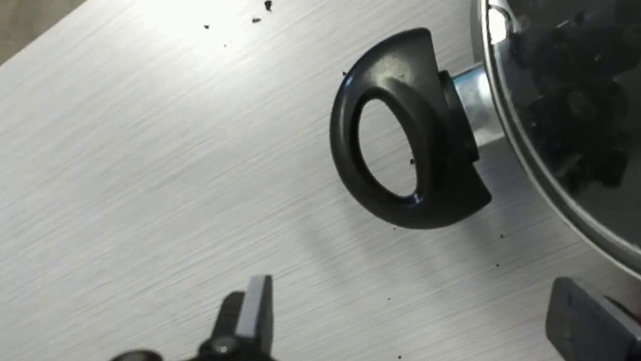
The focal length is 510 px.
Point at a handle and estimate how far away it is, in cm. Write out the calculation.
Pixel: (394, 76)
Opposite edges: (366, 53), (434, 226)
Size in pixels = √((434 − 366)² + (226 − 53)²) = 186 px
True size ≈ 7.7 cm
Distance = focal length × true size ÷ size in pixels = 510 × 7.7 ÷ 186 = 21.1 cm
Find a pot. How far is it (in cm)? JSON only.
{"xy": [608, 82], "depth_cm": 19.1}
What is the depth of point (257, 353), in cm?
11.3
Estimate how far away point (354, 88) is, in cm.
20.5
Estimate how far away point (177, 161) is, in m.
0.346
